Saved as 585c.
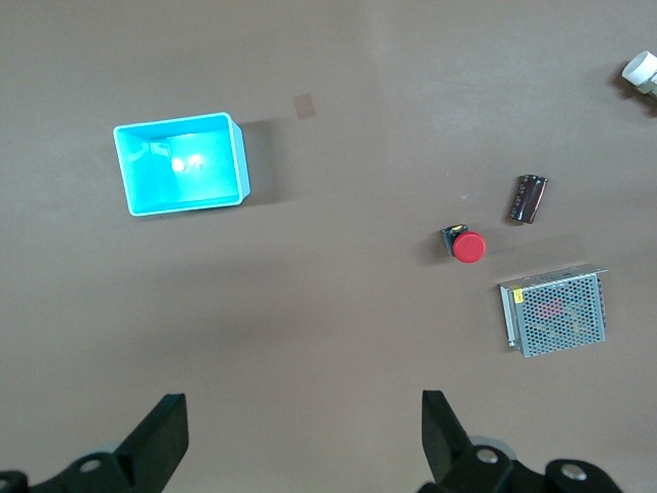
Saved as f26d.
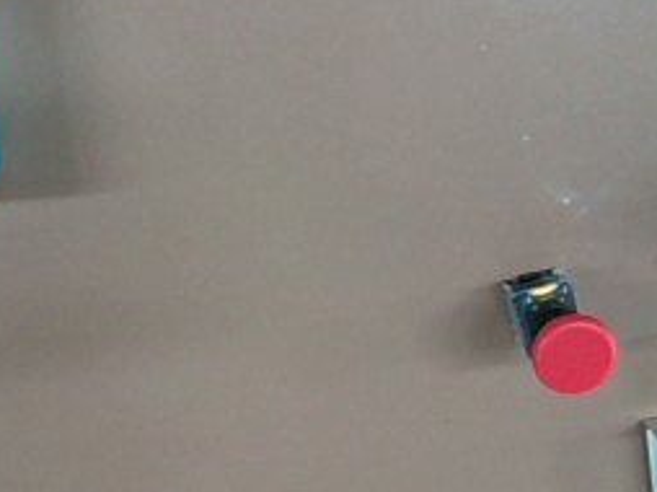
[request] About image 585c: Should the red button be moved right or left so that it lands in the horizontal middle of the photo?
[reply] left
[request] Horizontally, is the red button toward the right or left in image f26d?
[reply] right
